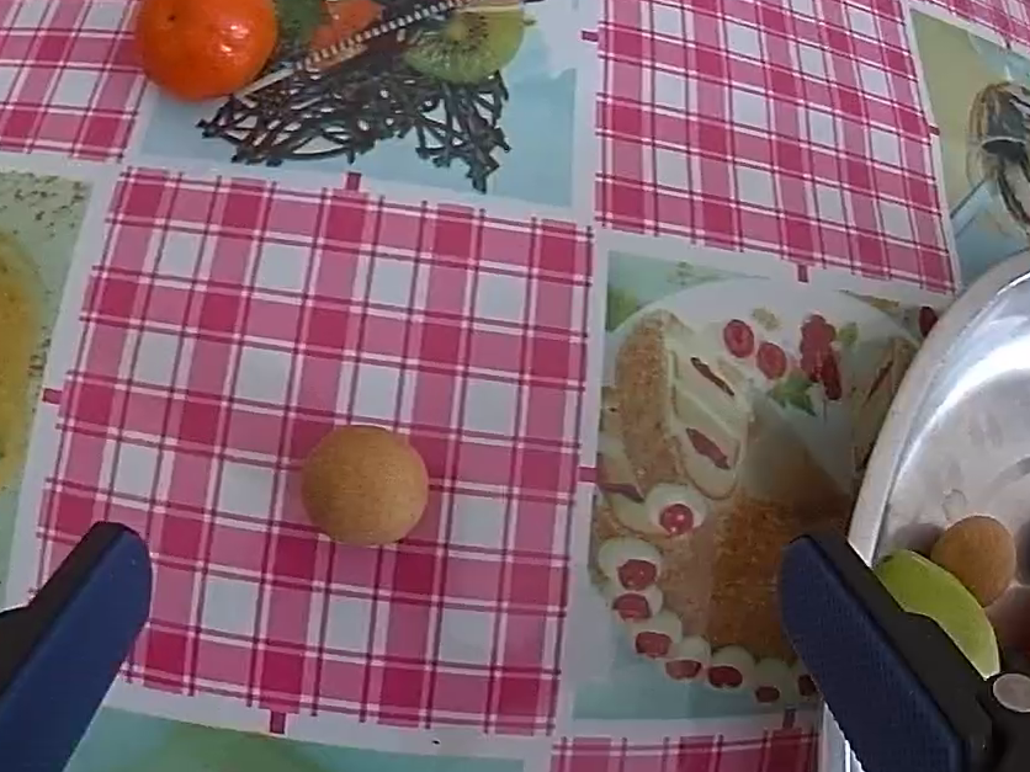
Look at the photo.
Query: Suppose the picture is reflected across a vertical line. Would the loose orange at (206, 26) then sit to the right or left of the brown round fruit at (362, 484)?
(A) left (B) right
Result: (B) right
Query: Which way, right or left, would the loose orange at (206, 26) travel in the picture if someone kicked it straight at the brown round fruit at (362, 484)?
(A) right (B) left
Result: (A) right
